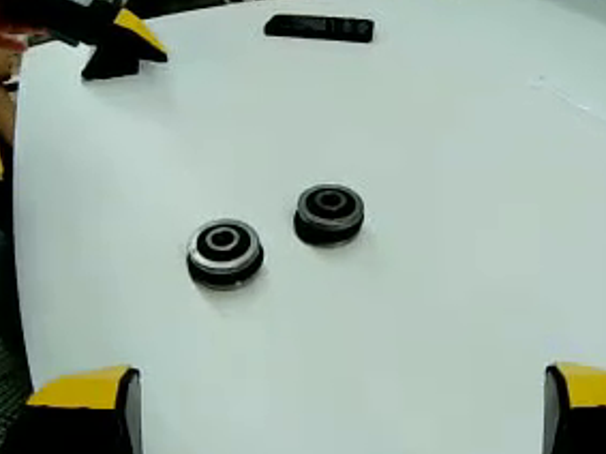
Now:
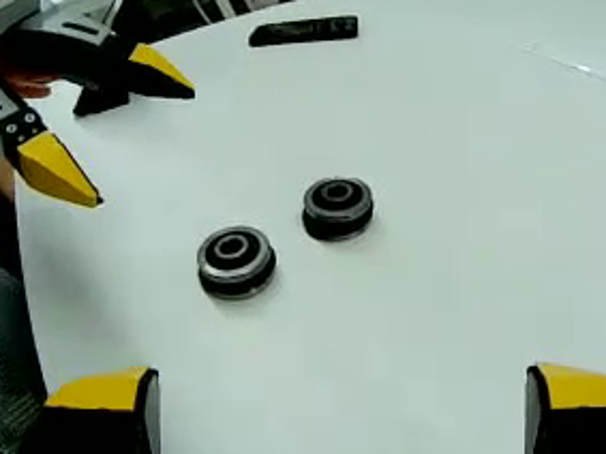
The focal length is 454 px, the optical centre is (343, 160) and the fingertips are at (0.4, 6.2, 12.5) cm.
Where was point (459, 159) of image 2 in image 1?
[453, 183]
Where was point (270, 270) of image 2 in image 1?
[257, 266]
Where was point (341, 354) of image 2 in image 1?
[318, 360]
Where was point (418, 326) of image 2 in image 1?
[394, 342]
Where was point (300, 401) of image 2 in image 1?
[275, 401]
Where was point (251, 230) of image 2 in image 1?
[243, 225]
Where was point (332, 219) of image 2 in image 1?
[324, 226]
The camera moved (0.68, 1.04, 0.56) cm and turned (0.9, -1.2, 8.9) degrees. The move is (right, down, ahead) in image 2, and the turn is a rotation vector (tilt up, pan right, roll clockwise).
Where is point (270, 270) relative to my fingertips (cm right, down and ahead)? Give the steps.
Same point in image 1: (257, 266)
Lens distortion: small
Corrected for the turn = (257, 266) rotated by (-0.9, 1.2, -8.9) degrees = (284, 284)
Parallax in x = 284 - 270 = 14 px
Pixels from centre = 284 - 343 = -59 px
Depth = (focal length * move right - pixels from centre * move ahead) / parallax = (454 * 0.68 - (-59) * 0.56) / 14 = (308.72 - (-33.04)) / 14 = 341.76 / 14 = 24.4 cm
Right of the camera ~ -4.0 cm
Down from the camera ~ 6.1 cm
From the fingertips = (right, down, depth) - fingertips = (-4.0, 6.1, 24.4) - (0.4, 6.2, 12.5) = (-4.4, -0.1, 11.9) cm
Between the fingers? no
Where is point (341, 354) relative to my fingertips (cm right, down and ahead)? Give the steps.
Same point in image 1: (318, 360)
Lens distortion: too large to triangulate
Depth by eye ~ 19.9 cm
Right of the camera ~ -0.1 cm
Down from the camera ~ 9.1 cm
From the fingertips = (right, down, depth) - fingertips = (-0.1, 9.1, 19.9) - (0.4, 6.2, 12.5) = (-0.5, 2.9, 7.4) cm
Between the fingers? no
